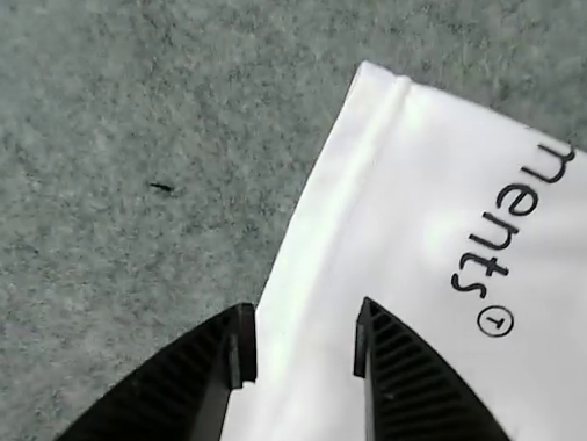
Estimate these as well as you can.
Query: depth from camera for the shirt at (463, 251)
[inches] Just the number.
Result: 7.1
Query: depth from camera for pixel (273, 223)
[inches] Just the number.
Result: 7.0
Query: depth from camera for pixel (459, 176)
[inches] Just the number.
Result: 7.0
Query: depth from camera for pixel (494, 363)
[inches] Just the number.
Result: 7.2
Query: depth from camera for pixel (412, 257)
[inches] Just the number.
Result: 7.1
